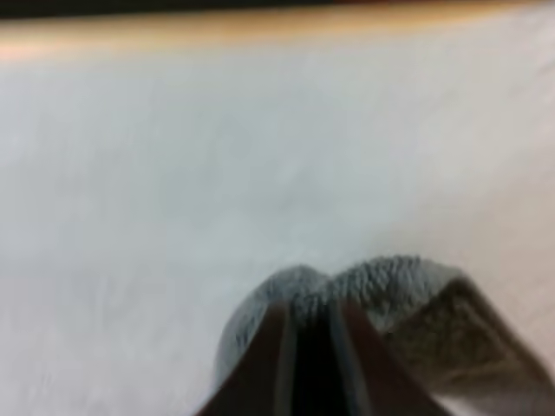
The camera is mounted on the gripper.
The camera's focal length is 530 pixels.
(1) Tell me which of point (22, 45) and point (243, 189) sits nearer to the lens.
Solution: Point (243, 189) is nearer.
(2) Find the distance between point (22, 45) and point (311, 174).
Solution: They're about 37.0 cm apart.
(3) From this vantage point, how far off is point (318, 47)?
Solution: Point (318, 47) sits about 52.2 cm away.
